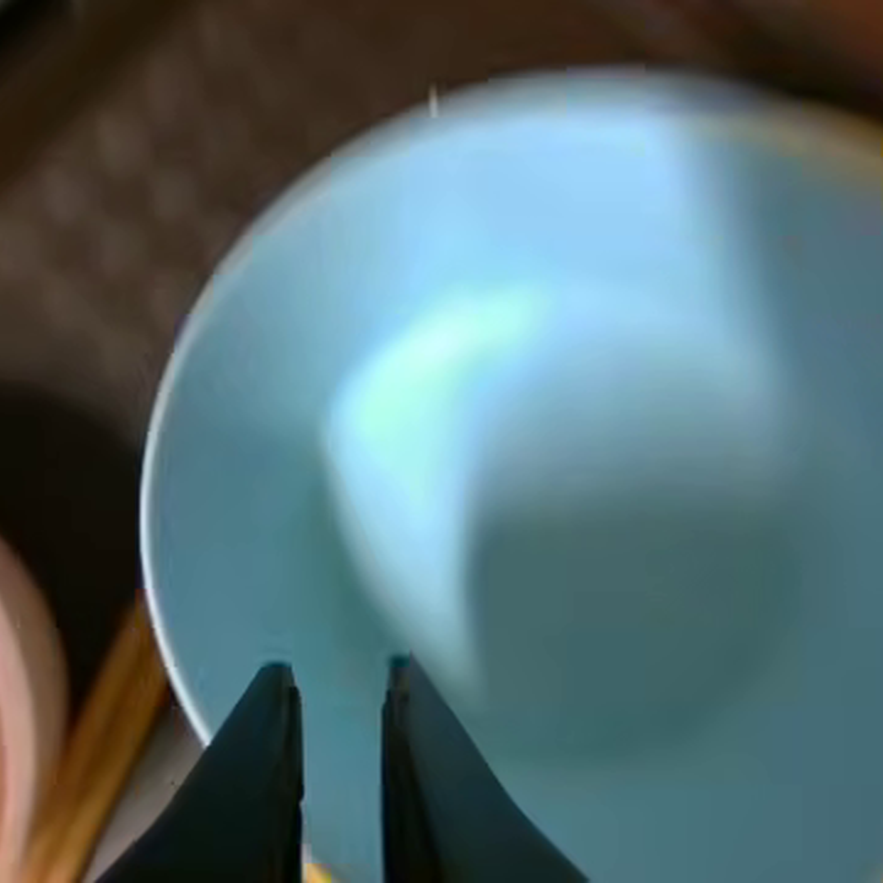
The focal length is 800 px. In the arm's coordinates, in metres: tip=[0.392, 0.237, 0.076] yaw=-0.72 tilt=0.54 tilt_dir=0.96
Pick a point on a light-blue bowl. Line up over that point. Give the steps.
Light-blue bowl: at (594, 442)
Where the gripper would land: (346, 647)
Offset right in the image ~ 0.052 m
Offset up in the image ~ 0.043 m
Image right, in the arm's axes = (cos(yaw), sin(yaw)) = (cos(-0.72), sin(-0.72)) = (0.752, -0.659)
Image up, in the arm's axes = (-sin(yaw), cos(yaw)) = (0.659, 0.752)
Move = offset right * image right + offset up * image up = 0.052 * (0.752, -0.659) + 0.043 * (0.659, 0.752) = (0.067, -0.002) m
Target = tip + move = (0.392, 0.237) + (0.067, -0.002) = (0.459, 0.235) m
Length of the move = sqrt(0.067**2 + (-0.002)**2) = 0.067 m
Lined up to begin with (within 0.02 m)? 0.067 >= 0.02, so no
